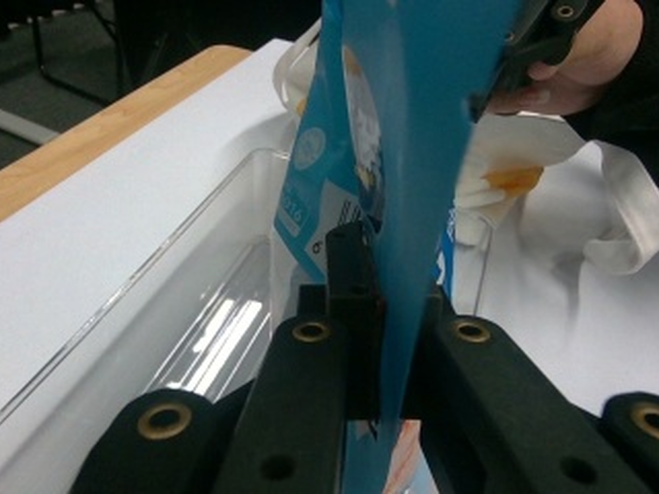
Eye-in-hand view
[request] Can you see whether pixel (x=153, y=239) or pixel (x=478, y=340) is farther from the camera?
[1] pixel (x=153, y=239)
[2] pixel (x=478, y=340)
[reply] 1
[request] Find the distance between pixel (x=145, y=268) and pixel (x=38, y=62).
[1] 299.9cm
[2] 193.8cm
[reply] 2
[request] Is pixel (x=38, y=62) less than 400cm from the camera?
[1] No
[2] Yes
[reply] 2
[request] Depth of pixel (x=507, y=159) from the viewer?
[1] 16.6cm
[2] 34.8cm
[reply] 2
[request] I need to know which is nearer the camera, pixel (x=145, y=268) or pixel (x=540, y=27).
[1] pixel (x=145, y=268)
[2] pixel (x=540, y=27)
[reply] 2
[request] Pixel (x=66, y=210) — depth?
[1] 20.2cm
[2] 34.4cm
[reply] 2
